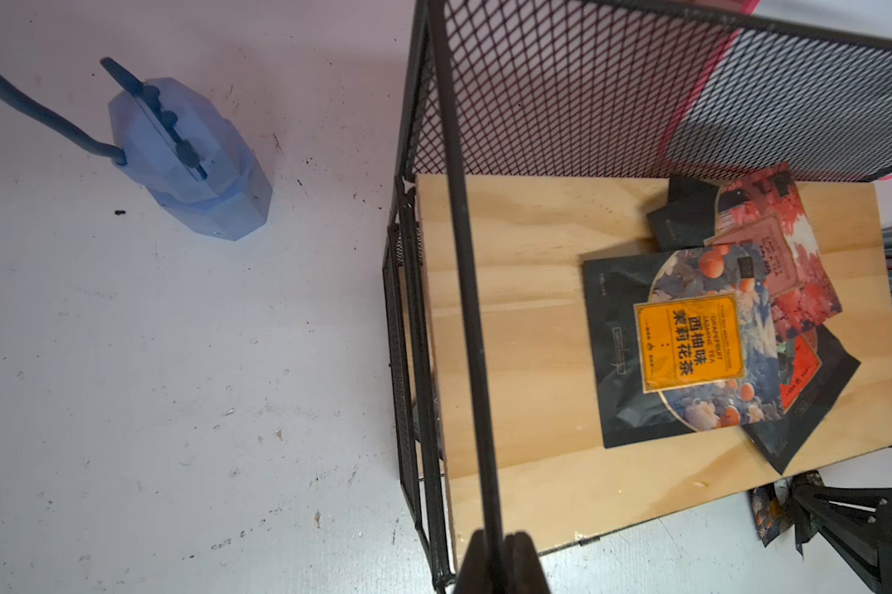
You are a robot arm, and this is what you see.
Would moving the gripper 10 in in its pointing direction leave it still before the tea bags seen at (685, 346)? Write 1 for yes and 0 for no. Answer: 0
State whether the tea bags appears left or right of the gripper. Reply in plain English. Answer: The tea bags are positioned to the gripper's right.
